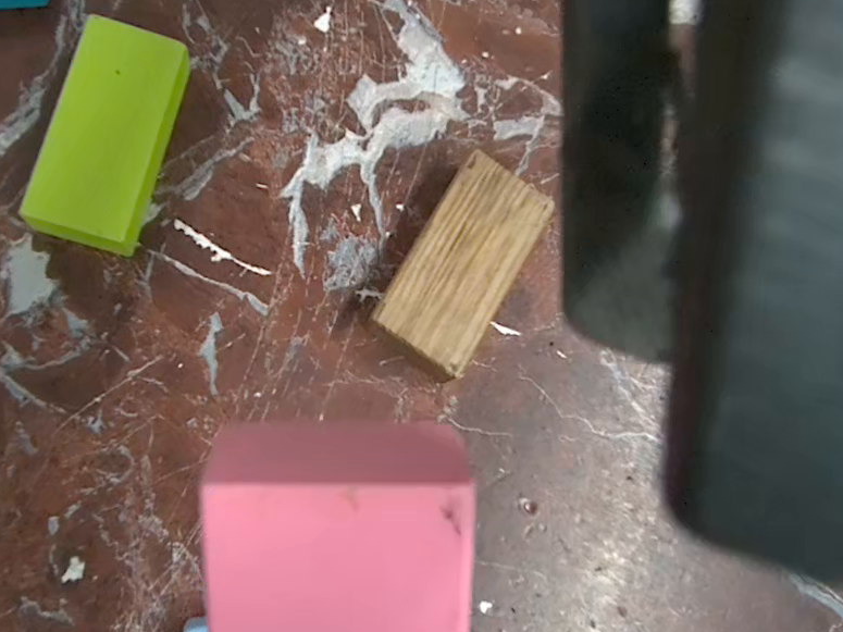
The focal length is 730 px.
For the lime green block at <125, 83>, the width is 33 millimetres.
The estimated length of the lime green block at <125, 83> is 62 millimetres.
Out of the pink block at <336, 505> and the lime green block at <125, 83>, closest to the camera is the pink block.
